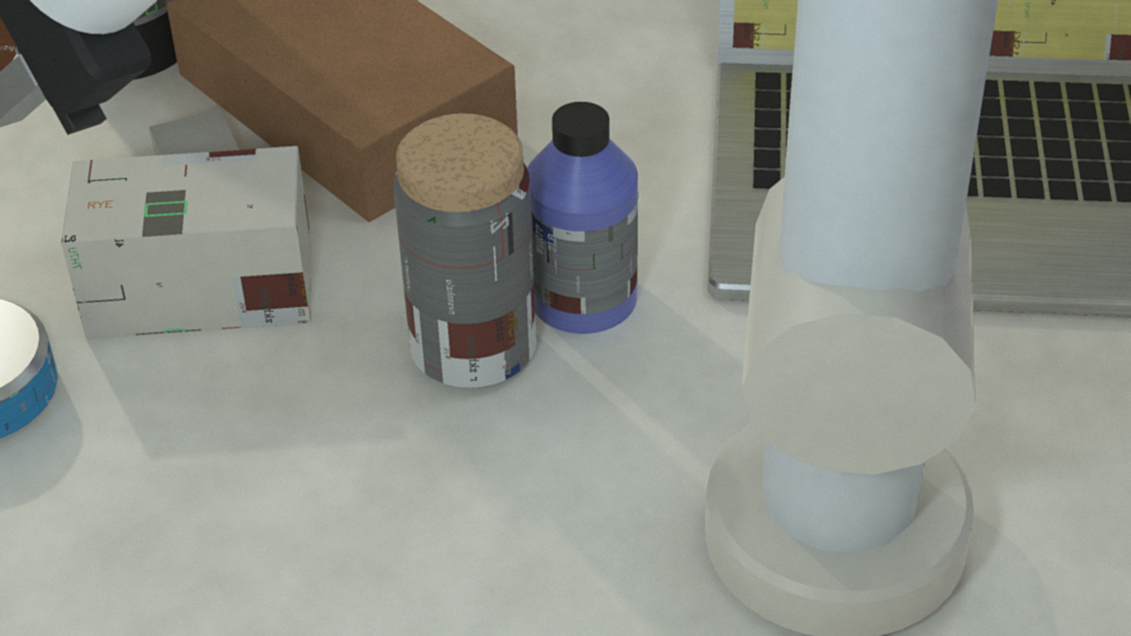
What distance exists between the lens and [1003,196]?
117.1cm

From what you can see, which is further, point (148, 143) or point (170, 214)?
point (148, 143)

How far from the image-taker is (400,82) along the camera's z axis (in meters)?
1.189

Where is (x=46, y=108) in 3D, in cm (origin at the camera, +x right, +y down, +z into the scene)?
(-32.5, -13.1, 126.9)

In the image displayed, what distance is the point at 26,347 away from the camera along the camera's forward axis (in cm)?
106.4

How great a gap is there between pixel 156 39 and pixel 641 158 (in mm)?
318

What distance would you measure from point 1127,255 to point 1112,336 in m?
0.056

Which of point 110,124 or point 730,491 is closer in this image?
point 730,491

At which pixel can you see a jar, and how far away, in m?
(466, 249), 1.010 m

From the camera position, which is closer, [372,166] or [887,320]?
[887,320]

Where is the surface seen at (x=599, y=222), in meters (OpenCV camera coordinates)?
(0.018, -0.050, 1.060)

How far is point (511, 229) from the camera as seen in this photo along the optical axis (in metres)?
1.014

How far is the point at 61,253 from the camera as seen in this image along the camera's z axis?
1171 millimetres

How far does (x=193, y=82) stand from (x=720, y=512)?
49.9cm

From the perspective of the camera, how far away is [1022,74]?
4.119ft

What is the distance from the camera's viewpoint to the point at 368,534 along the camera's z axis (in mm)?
1013

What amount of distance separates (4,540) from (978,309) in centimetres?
53.2

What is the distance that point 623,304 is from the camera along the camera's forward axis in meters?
1.112
